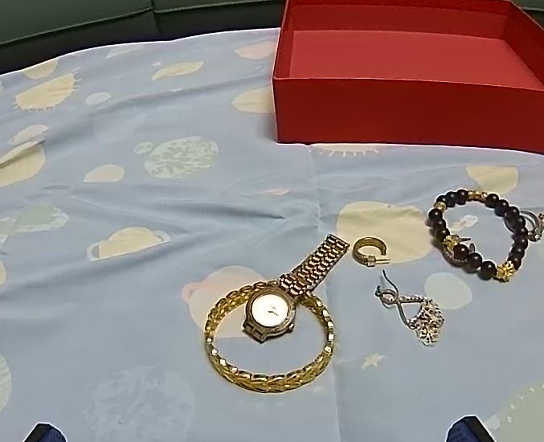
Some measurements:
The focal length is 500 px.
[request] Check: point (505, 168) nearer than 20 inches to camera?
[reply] yes
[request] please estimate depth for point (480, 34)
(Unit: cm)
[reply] approximately 48.5 centimeters
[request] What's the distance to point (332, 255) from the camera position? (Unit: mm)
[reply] approximately 251 millimeters
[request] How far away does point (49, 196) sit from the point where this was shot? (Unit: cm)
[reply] approximately 31.6 centimeters
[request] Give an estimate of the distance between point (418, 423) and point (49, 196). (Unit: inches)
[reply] approximately 10.6 inches
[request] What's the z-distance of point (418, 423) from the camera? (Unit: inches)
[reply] approximately 7.1 inches
